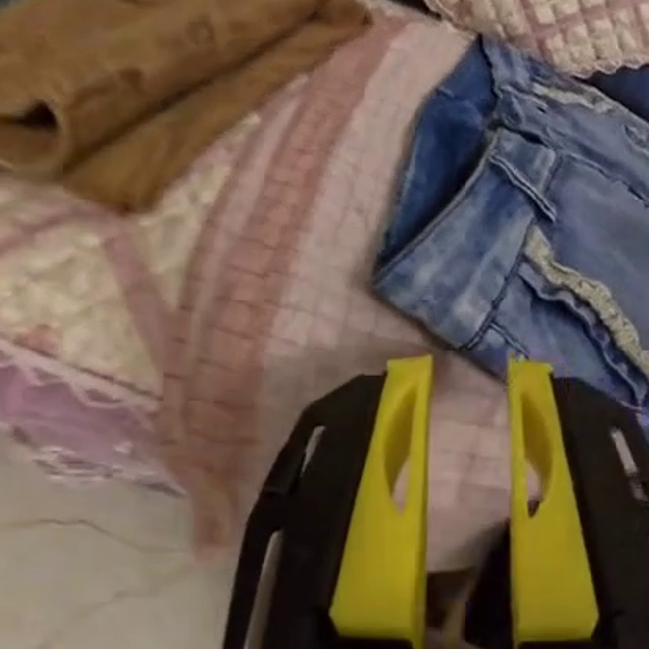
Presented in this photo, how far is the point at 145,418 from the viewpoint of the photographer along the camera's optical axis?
357 mm

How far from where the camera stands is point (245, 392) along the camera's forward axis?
1.131ft

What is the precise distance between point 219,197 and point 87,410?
8.81 inches

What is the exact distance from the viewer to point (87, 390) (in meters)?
0.35

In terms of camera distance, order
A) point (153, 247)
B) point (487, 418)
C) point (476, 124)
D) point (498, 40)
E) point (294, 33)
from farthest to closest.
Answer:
point (498, 40) → point (294, 33) → point (476, 124) → point (153, 247) → point (487, 418)

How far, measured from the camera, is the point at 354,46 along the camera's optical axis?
624 millimetres

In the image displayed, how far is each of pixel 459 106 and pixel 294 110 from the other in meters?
0.22

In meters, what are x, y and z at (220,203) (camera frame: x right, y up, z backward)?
(-0.102, 0.114, -0.422)

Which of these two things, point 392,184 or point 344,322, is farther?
point 392,184

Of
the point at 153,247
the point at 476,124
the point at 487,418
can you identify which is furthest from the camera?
the point at 476,124

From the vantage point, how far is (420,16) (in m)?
0.78

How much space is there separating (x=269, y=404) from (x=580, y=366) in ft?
0.92

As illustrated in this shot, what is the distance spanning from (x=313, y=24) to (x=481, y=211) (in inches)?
18.51

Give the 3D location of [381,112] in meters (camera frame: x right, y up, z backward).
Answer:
(0.057, 0.266, -0.524)

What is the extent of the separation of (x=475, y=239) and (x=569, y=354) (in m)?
0.14

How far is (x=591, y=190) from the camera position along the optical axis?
0.47 metres

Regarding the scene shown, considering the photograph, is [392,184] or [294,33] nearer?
[392,184]

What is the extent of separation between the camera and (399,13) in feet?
2.54

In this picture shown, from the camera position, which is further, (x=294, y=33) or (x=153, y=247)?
(x=294, y=33)

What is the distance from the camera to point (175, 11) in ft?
1.45

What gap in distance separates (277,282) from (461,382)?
0.17m

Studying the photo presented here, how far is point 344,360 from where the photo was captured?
1.152 ft

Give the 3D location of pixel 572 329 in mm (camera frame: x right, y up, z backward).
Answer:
(237, -1, -380)
